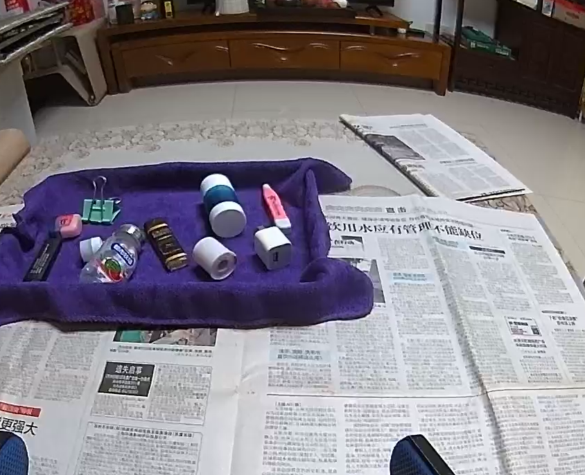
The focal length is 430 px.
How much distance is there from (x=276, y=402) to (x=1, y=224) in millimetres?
431

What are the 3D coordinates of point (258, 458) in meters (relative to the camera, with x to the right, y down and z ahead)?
(-0.019, 0.148, 0.261)

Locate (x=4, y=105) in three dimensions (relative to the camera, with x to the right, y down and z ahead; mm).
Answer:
(-1105, -592, 1382)

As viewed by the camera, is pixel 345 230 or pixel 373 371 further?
pixel 345 230

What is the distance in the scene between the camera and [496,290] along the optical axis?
0.405m

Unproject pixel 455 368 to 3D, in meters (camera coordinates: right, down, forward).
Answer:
(0.140, 0.102, 0.329)

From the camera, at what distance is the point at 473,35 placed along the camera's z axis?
2.148 metres

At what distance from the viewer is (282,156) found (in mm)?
599

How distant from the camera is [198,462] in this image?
0.254 meters

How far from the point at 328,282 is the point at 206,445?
0.159 metres

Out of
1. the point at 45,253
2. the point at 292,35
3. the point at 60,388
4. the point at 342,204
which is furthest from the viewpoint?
the point at 292,35

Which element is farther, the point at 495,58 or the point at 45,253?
the point at 495,58

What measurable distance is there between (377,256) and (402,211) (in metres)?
0.093

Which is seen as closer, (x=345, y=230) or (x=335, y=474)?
(x=335, y=474)

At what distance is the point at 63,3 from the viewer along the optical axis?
5.015 ft

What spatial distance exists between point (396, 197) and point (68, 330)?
0.397 metres

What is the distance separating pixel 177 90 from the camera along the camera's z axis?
2.094 metres

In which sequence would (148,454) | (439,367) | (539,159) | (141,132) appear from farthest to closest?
1. (539,159)
2. (141,132)
3. (439,367)
4. (148,454)

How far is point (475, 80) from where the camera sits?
224.7 cm

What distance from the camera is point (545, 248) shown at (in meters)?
0.472

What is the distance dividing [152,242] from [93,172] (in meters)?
0.153

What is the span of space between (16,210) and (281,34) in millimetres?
1853

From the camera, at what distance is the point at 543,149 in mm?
1859
